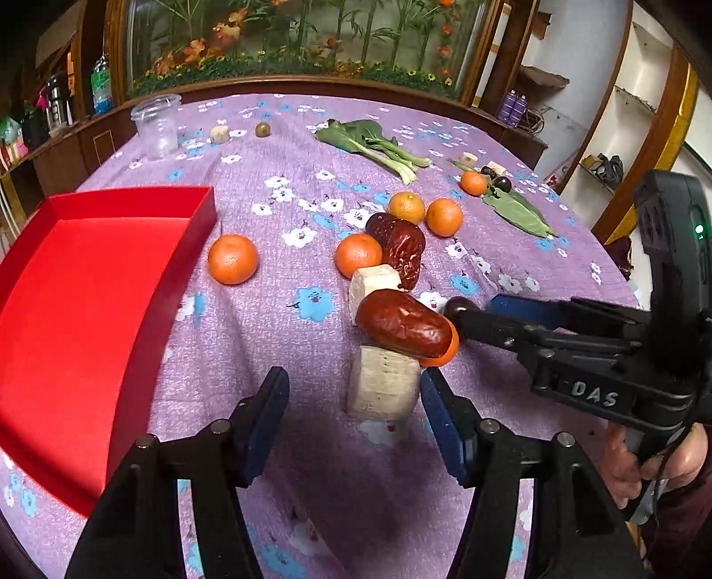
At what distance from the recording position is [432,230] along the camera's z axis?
0.783 ft

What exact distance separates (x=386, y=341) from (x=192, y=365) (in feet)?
0.356

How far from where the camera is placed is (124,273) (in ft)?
0.500

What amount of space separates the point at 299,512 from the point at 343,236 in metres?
0.194

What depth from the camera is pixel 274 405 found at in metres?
0.099

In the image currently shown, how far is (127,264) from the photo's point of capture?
15.8 cm

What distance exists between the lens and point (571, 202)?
3.428 ft

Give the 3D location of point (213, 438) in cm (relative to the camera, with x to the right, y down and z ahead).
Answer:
(-4.5, 4.3, 7.0)

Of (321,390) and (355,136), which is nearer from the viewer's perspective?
(321,390)

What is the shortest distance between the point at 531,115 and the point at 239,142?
5.643 feet

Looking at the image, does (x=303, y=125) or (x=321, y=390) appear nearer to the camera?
(x=321, y=390)

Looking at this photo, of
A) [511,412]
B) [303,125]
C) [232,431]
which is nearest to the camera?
[232,431]

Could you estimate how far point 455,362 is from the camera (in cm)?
16.4

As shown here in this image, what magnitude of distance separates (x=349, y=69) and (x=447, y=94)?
0.544 metres

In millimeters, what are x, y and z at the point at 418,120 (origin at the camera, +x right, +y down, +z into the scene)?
(148, -423, 531)

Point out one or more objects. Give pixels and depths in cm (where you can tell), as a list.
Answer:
- red date (403, 325): 12.1 cm
- clear plastic cup (156, 127)
- red tray (89, 303)

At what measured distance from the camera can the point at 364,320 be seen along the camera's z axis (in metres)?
0.129

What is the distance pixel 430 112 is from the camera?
114.9 cm
